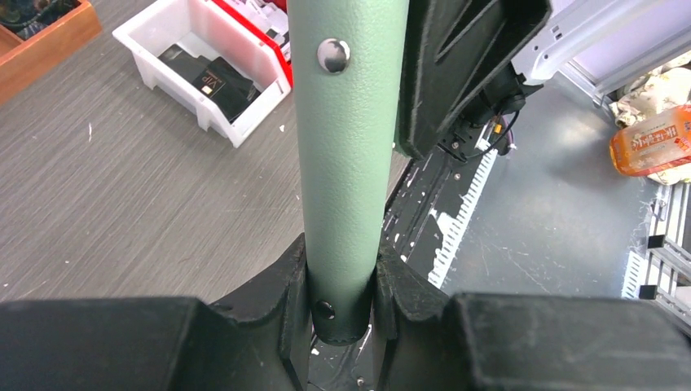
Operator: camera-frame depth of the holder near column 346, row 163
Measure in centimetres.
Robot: 8.1
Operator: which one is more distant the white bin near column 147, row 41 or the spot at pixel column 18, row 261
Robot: white bin near column 147, row 41
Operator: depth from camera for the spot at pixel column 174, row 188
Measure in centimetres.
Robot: 44.9
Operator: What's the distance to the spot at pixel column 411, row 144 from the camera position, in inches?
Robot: 5.0
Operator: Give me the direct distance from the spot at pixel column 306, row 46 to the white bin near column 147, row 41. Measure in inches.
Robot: 18.5
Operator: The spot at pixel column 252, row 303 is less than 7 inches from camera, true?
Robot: Yes
